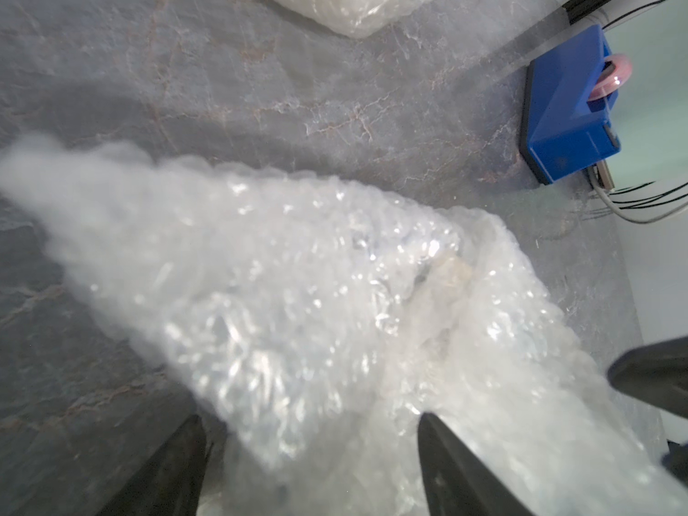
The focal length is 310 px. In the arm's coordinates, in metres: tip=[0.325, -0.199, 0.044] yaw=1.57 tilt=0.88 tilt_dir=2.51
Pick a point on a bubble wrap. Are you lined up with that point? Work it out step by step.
Bubble wrap: pixel (354, 3)
Spot straight below the gripper: (258, 396)
Gap right in the picture: about 0.012 m
Gap up in the picture: about 0.143 m
Picture right, in the arm's axes = (cos(yaw), sin(yaw)) = (cos(1.57), sin(1.57)) = (0.001, 1.000)
Picture up, in the arm's axes = (-sin(yaw), cos(yaw)) = (-1.000, 0.001)
Move = gap right * picture right + gap up * picture up = 0.012 * (0.001, 1.000) + 0.143 * (-1.000, 0.001) = (-0.143, 0.012) m
Target = tip + move = (0.325, -0.199) + (-0.143, 0.012) = (0.182, -0.187) m
Distance to move = sqrt((-0.143)^2 + 0.012^2) = 0.144 m
Lined up (within 0.02 m)? 0.144 >= 0.02, so no
